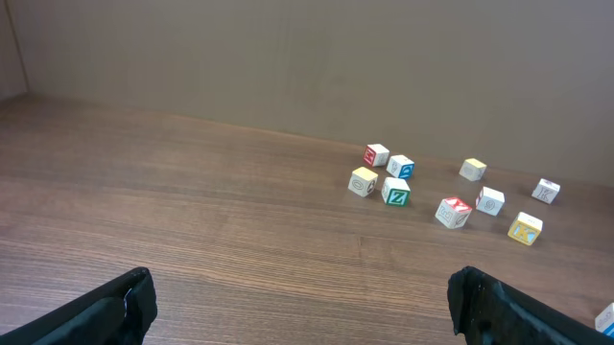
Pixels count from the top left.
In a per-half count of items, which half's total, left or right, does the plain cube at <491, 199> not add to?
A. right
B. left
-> B.
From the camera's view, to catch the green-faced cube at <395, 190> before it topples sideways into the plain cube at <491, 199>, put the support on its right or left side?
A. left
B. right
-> B.
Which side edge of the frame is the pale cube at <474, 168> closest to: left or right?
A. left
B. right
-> B.
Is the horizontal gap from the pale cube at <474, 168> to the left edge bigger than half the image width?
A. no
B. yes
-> B.
